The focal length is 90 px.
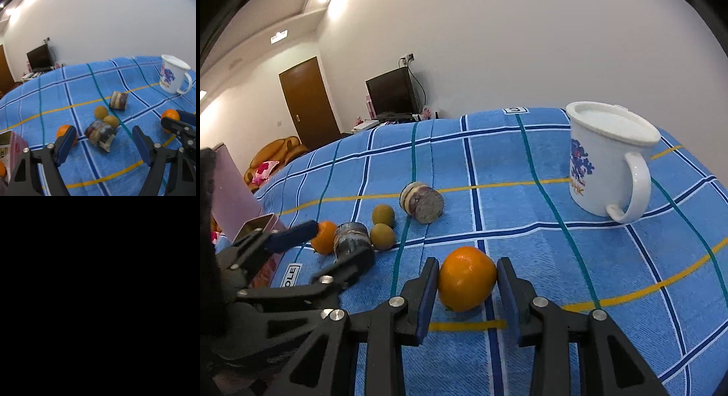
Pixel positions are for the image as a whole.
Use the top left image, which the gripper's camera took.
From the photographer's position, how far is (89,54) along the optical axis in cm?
120.1

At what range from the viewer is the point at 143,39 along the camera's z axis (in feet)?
2.667

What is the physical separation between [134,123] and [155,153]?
3.80 inches

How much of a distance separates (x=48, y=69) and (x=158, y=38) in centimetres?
171.6

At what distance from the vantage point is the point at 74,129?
0.108 meters

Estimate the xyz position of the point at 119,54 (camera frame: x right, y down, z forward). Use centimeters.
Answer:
(26.5, -56.1, 105.3)

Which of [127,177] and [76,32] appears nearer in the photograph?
[127,177]

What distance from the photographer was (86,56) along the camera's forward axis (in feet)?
4.039

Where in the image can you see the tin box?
(8, 145)

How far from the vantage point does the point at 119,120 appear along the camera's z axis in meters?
0.167

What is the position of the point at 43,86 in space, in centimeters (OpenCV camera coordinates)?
(-15.1, -3.3, 22.3)

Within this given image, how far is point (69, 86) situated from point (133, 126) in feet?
0.580

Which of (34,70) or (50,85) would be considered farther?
(34,70)

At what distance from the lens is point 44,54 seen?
4.239 feet

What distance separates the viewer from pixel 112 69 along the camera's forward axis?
0.825 feet

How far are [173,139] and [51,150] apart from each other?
0.183m

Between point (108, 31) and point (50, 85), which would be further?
point (108, 31)

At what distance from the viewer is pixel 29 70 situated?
1.742m
